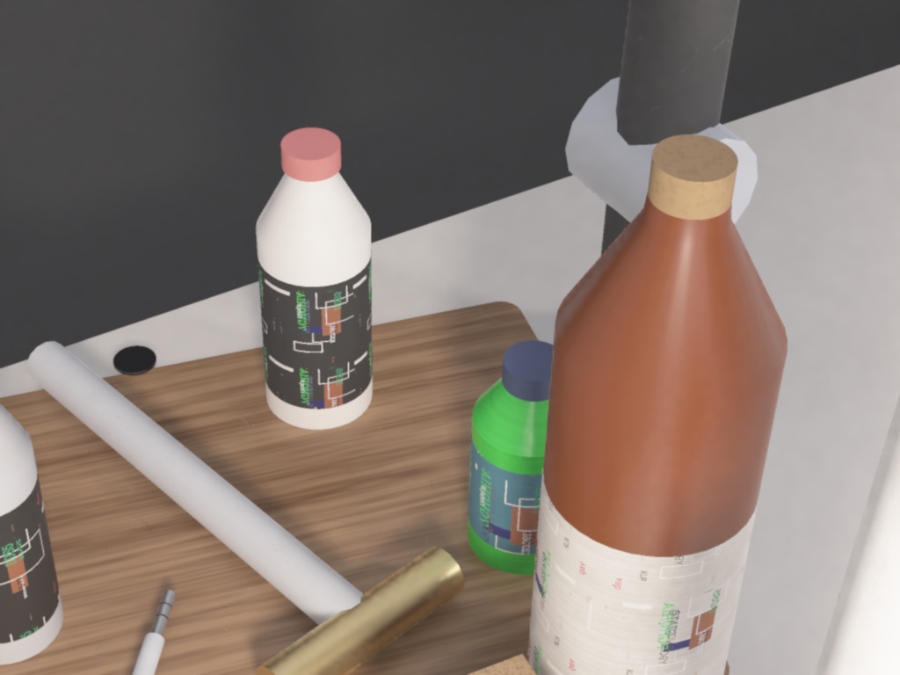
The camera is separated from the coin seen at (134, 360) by 96.9 centimeters.
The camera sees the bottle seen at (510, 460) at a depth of 80.3 centimeters.
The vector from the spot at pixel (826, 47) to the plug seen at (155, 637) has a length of 111.1 centimeters.
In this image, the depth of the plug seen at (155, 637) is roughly 80.2 centimeters.
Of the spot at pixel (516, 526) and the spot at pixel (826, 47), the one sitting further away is the spot at pixel (826, 47).
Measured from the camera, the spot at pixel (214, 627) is 82.0 centimeters away.
